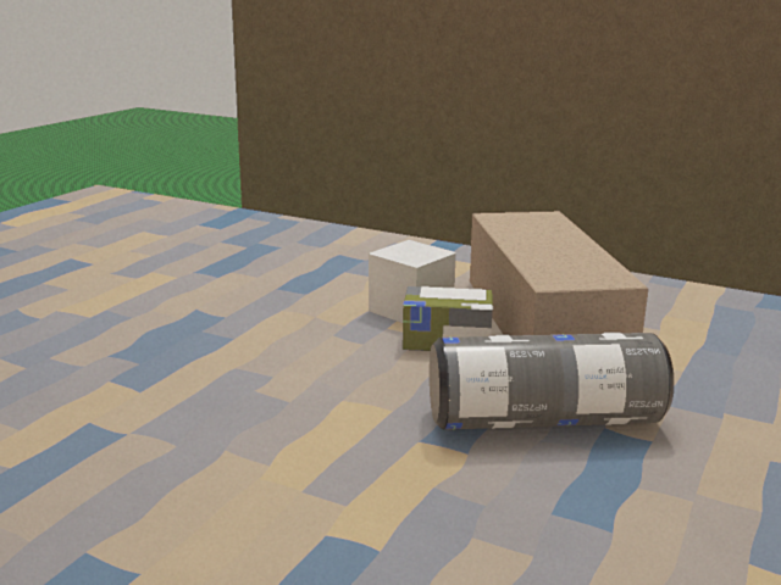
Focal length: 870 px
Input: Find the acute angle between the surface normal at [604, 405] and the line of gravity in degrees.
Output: 83°
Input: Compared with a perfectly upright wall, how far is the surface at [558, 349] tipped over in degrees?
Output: 69°
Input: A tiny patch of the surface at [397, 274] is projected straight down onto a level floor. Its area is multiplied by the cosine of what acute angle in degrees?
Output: 90°
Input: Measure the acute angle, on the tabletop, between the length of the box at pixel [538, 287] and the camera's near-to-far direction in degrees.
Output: 8°
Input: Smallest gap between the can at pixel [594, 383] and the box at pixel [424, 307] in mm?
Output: 67 millimetres
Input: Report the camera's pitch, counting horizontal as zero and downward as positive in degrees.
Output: 21°
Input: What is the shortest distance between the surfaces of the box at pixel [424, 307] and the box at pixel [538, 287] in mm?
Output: 9 millimetres
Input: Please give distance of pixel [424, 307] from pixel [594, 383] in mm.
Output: 150 millimetres
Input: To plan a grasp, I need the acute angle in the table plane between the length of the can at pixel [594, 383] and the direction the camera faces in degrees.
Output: 85°
